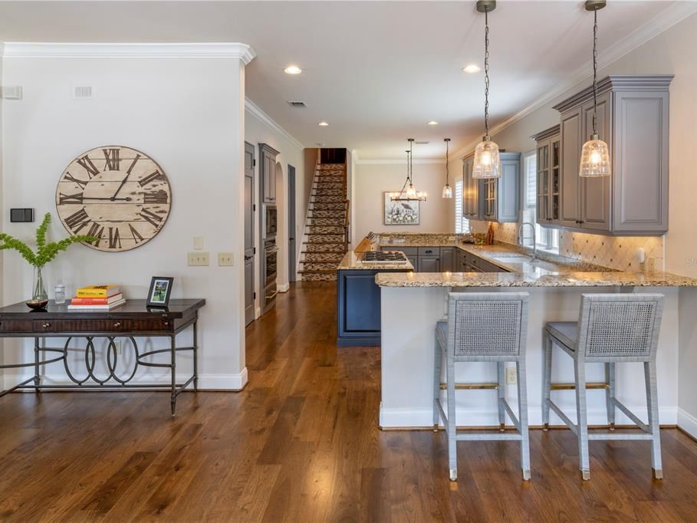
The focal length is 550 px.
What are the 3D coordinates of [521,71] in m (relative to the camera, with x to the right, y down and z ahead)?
(1.54, -1.69, 4.89)

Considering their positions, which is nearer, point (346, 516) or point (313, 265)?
point (346, 516)

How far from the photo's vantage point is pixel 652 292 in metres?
3.53

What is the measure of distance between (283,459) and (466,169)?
684 centimetres

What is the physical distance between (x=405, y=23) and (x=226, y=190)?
178 cm

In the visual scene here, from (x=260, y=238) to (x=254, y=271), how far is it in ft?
2.02

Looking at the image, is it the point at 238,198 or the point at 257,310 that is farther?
the point at 257,310

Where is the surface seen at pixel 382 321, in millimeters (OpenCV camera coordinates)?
(216, 387, 3507)

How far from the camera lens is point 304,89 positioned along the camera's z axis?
18.1ft

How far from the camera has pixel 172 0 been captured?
3.27 m

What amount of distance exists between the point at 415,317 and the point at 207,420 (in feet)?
5.16

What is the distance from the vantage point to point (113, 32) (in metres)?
3.82

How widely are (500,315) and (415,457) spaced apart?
96 centimetres

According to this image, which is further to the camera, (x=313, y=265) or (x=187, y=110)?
(x=313, y=265)

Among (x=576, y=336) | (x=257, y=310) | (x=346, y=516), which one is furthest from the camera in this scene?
(x=257, y=310)

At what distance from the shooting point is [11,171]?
4.16 metres

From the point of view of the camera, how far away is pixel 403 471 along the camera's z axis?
295cm

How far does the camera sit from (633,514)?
99.3 inches

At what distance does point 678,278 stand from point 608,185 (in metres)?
0.74

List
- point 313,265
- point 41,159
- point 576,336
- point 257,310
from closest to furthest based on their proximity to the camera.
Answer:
1. point 576,336
2. point 41,159
3. point 257,310
4. point 313,265

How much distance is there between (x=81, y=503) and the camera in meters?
2.59

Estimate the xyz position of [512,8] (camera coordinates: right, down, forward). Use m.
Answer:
(1.01, -1.56, 3.39)

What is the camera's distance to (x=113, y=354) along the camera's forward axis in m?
4.27
